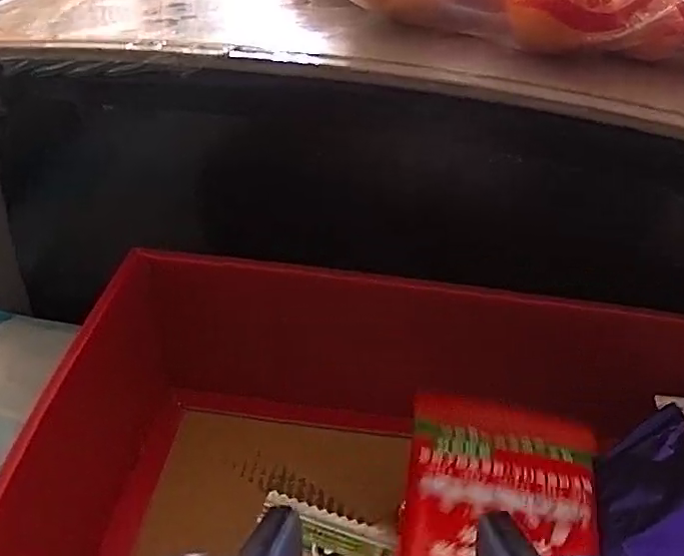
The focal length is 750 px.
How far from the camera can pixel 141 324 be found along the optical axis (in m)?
0.272

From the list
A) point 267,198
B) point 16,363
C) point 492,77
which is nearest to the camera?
point 492,77

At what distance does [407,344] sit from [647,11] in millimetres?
151

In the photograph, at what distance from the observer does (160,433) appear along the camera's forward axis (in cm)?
28.2

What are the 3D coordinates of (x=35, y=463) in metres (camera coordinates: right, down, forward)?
(-0.089, 0.051, 0.197)

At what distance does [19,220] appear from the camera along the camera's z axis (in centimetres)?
32.0

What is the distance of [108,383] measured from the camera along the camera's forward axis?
0.806ft

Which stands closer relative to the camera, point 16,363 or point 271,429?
point 271,429

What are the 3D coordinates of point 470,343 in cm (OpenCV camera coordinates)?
(4.7, 2.4, 27.1)

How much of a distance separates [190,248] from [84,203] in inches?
2.03

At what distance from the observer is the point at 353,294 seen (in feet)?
0.873

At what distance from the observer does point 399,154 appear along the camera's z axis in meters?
0.256

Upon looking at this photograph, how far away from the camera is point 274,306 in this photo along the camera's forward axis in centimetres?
27.3

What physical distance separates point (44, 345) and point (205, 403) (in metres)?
0.092

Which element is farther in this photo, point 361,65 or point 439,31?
point 439,31

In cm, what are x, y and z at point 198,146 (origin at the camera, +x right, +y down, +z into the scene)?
(-5.4, -5.0, 27.4)

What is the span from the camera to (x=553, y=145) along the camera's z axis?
0.237 meters

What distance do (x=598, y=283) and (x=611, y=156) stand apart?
0.056 metres

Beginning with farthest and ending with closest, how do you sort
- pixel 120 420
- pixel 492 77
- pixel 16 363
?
pixel 16 363
pixel 120 420
pixel 492 77

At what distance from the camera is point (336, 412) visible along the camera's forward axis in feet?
0.967

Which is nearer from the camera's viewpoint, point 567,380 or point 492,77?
point 492,77

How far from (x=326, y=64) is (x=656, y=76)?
118 millimetres

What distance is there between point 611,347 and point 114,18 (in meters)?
0.231
